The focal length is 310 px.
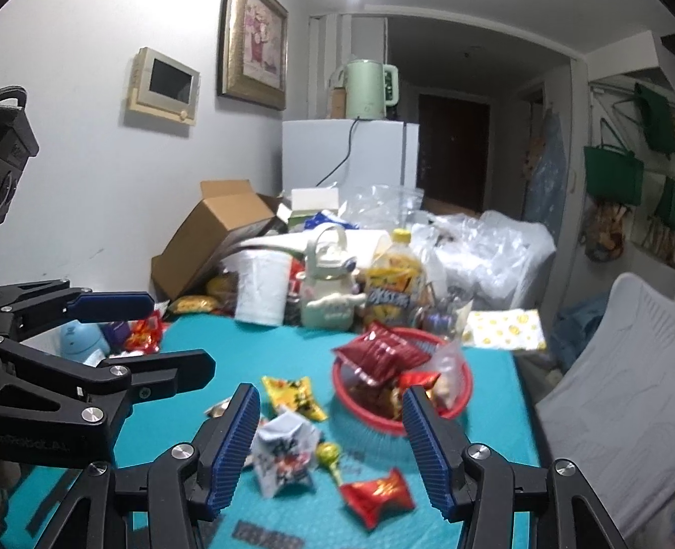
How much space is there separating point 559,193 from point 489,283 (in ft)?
5.338

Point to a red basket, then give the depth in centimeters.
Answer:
(461,399), 33.0 centimeters

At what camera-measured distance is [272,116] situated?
1181mm

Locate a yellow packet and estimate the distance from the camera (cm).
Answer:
(295,393), 36.7 cm

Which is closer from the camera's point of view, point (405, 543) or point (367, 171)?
point (405, 543)

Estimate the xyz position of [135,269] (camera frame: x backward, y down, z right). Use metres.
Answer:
(-0.569, -0.021, -0.435)

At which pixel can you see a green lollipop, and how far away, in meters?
(330,456), 0.292 meters

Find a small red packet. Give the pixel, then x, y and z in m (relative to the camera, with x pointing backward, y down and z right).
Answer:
(378, 494), at (-0.234, 0.203, 0.040)

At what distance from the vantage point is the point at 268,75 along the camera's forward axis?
0.989 metres

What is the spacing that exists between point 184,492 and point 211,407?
35.6 centimetres

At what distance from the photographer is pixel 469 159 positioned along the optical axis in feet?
11.350

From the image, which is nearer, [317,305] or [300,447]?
[300,447]

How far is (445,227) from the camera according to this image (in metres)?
0.881

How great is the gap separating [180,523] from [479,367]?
488 mm

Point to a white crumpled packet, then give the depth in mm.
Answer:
(285,451), 270 mm

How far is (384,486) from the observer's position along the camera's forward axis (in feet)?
0.800

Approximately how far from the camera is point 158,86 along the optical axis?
0.506 metres

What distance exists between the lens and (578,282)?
1.609m

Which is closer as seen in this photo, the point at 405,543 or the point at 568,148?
the point at 405,543

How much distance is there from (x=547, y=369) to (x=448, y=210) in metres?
1.143

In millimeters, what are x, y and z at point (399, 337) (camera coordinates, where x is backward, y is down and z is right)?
(-407, 84, 84)

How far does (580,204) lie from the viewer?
1470 millimetres
